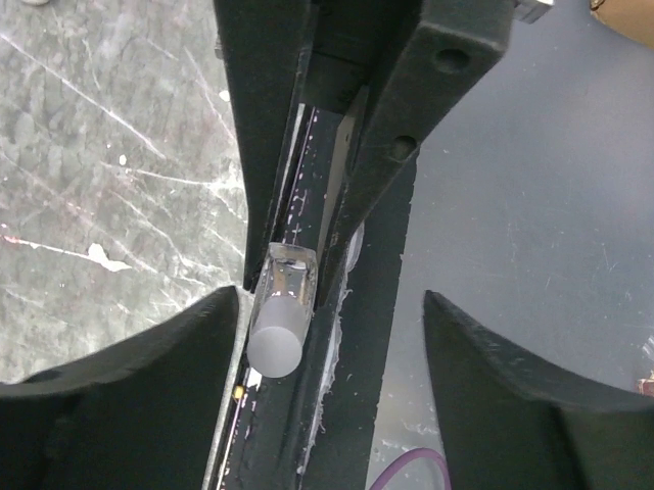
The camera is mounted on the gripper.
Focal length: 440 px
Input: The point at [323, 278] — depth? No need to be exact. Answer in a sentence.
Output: Along the camera's viewing axis, the point at [323, 278] is 16 centimetres out.
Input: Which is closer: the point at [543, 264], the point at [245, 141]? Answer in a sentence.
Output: Out of the point at [543, 264] and the point at [245, 141], closest to the camera is the point at [245, 141].
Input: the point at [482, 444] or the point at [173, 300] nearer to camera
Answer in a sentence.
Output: Between the point at [482, 444] and the point at [173, 300], the one that comes first in depth is the point at [482, 444].
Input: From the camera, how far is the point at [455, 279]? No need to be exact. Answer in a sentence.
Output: Along the camera's viewing axis, the point at [455, 279] is 44 centimetres out.
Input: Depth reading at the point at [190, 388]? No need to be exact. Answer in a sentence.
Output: From where the picture was taken, the point at [190, 388] is about 11 centimetres away.
